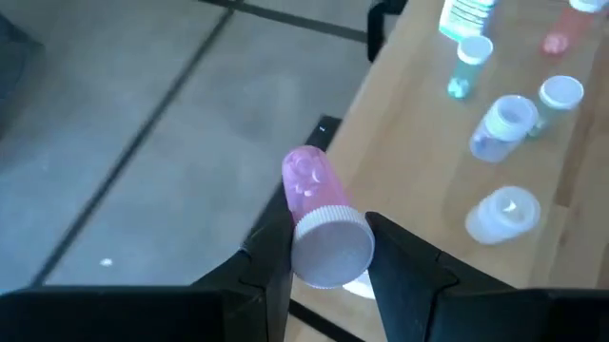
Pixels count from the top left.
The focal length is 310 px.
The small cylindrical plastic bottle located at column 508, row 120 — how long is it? 6.3 centimeters
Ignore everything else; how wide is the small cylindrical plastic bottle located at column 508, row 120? 3.2 centimeters
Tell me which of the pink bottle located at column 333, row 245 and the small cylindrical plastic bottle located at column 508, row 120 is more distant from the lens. the small cylindrical plastic bottle
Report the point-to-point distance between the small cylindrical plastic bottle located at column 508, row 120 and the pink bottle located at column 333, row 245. 22.3 centimeters
